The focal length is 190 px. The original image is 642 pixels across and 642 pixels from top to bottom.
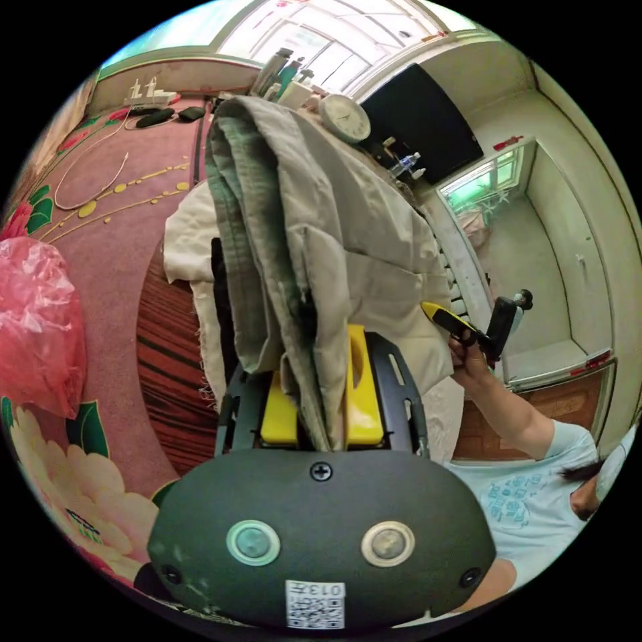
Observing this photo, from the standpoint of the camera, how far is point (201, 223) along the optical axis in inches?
8.21
